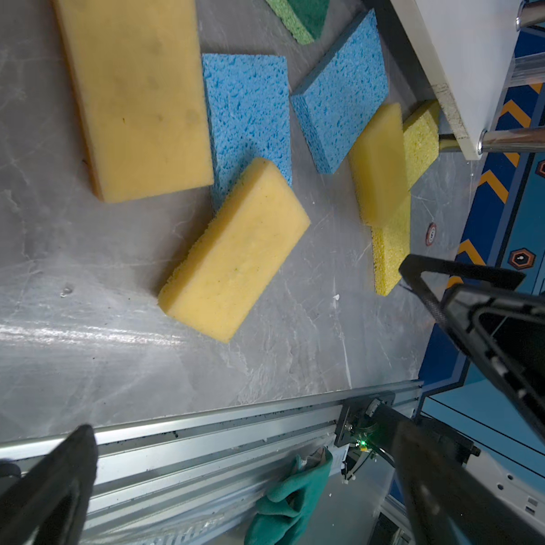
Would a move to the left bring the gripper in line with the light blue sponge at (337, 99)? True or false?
False
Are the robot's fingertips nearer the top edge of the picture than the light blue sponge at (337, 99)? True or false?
False
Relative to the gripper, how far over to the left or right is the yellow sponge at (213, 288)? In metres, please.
0.020 metres left
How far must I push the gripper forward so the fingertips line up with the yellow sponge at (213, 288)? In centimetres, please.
11.8 centimetres
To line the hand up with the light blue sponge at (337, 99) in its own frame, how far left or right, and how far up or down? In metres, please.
0.084 metres right, 0.091 metres up
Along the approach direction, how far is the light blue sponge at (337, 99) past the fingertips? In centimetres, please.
24.1 centimetres
